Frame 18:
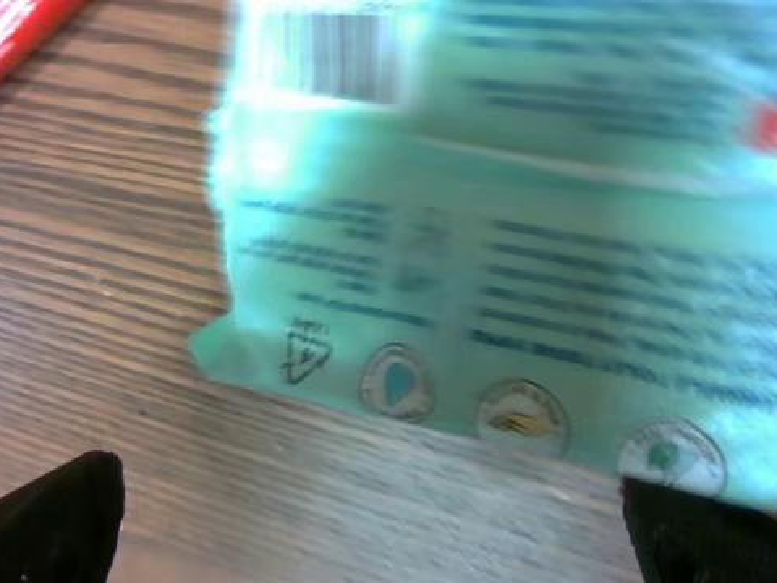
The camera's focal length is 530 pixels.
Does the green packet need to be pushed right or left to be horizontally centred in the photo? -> Left.
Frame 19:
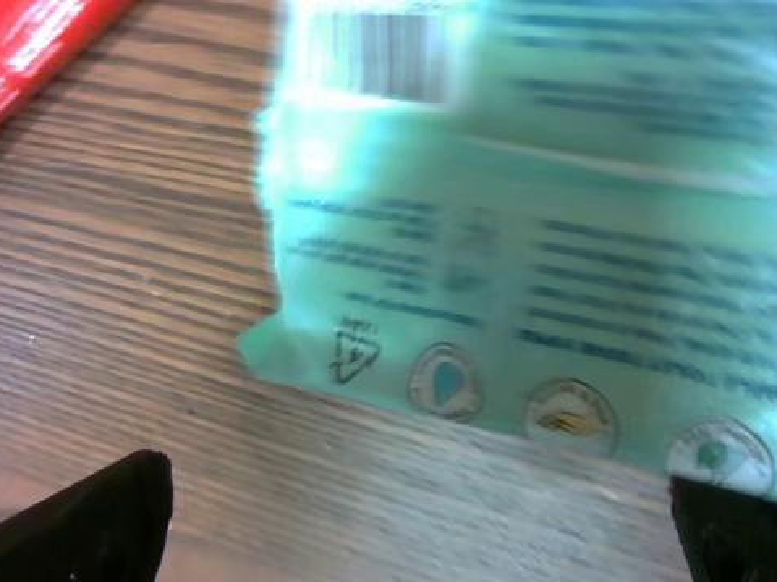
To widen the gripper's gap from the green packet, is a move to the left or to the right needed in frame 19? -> Left.
